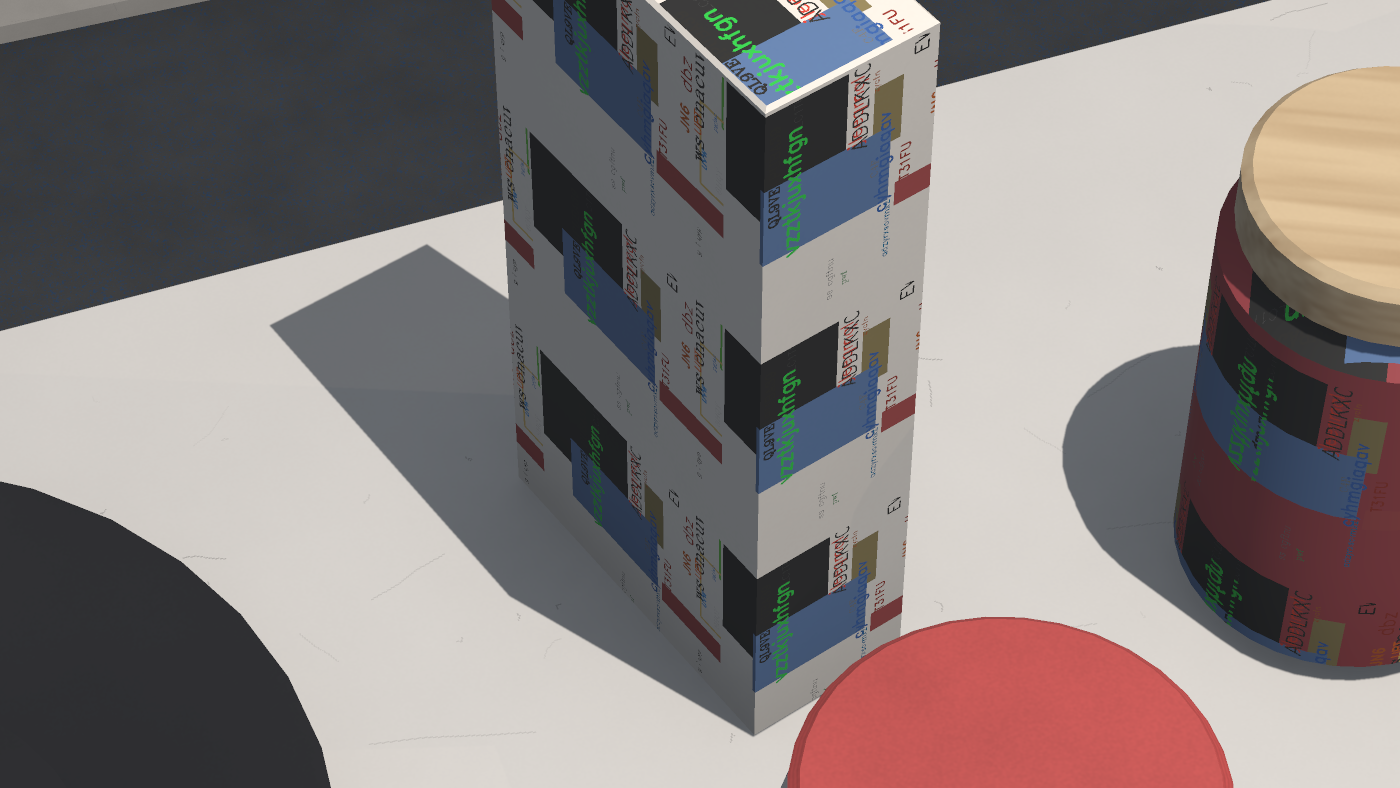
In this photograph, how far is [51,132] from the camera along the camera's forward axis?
2133 millimetres

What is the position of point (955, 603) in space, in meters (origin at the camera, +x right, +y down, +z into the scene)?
(0.052, 0.043, 0.772)

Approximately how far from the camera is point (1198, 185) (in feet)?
2.790

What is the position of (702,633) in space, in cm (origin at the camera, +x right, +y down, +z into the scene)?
(0.0, 4.7, 74.8)

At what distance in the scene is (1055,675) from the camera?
0.633 metres

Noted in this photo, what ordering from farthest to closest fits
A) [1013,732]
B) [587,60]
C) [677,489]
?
[677,489] > [587,60] > [1013,732]

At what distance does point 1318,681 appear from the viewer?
2.491 ft

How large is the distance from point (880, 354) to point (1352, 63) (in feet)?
0.763

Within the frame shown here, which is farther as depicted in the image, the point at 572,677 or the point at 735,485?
the point at 572,677

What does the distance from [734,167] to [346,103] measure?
1.530 metres

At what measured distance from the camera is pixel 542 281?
2.403 ft

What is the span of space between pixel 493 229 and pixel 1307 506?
0.688ft

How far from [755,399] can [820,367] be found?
0.045 feet

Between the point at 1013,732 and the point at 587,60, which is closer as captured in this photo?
the point at 1013,732

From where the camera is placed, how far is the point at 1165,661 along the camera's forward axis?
763 mm

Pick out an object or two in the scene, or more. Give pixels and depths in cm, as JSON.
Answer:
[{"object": "box", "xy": [723, 313], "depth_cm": 66.9}]

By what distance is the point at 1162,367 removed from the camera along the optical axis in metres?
0.815

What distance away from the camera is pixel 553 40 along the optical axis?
2.217ft
